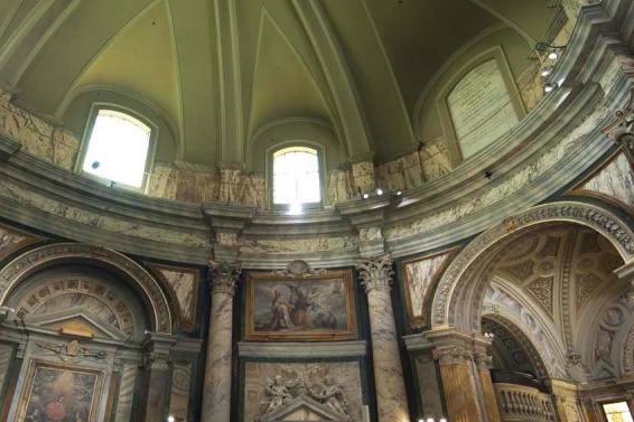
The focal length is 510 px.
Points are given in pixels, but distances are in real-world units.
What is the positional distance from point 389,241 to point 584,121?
17.5ft

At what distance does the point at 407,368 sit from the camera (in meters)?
12.8

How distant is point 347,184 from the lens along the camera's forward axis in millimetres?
16231

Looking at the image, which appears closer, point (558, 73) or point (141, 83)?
point (558, 73)

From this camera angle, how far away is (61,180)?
1285 centimetres

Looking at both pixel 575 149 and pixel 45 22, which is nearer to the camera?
pixel 575 149

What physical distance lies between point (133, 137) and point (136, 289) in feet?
17.1

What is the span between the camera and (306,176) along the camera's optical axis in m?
17.0

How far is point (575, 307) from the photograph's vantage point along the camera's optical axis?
18224 mm

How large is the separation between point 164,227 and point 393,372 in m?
7.39

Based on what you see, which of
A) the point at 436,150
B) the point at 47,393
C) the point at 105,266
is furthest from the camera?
the point at 436,150

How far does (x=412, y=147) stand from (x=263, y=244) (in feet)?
17.9

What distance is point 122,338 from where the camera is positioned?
41.6 ft

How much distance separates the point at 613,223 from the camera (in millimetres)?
10418

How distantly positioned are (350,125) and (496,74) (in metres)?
4.25

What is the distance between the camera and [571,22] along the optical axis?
1236cm

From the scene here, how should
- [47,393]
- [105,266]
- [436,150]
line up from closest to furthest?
[47,393] → [105,266] → [436,150]

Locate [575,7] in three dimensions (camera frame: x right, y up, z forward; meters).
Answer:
(5.40, 4.30, 12.20)

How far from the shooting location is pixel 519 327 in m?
18.5

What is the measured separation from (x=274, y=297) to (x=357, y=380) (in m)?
3.18

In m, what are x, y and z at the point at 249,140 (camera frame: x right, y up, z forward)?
(-2.31, 2.29, 16.92)

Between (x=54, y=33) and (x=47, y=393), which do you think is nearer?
(x=47, y=393)

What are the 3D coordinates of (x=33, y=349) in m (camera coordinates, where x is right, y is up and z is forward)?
(-6.89, -3.37, 11.35)
